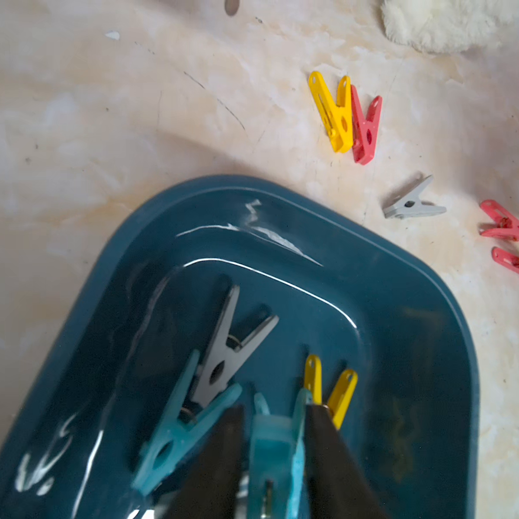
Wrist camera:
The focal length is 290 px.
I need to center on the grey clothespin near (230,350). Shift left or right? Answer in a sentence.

For alignment with the grey clothespin near (230,350), the direction of travel is left.

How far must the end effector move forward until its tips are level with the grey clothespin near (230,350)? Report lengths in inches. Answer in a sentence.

In the pointing direction, the distance still to close between the jaws and the grey clothespin near (230,350) is 1.8 inches.

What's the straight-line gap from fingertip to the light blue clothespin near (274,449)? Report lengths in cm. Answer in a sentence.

The Euclidean distance from the gripper fingertips to the light blue clothespin near (274,449) is 1.4 centimeters.

